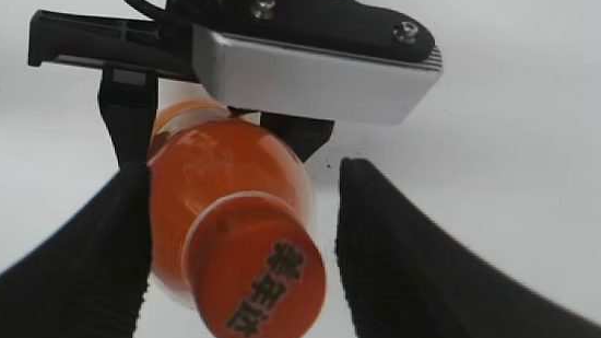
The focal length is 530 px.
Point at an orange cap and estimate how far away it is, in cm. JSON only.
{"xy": [255, 267], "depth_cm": 11.6}
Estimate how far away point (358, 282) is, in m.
0.105
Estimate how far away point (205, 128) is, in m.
0.178
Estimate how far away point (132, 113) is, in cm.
22.4
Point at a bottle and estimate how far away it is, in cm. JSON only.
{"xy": [235, 252], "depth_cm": 11.5}
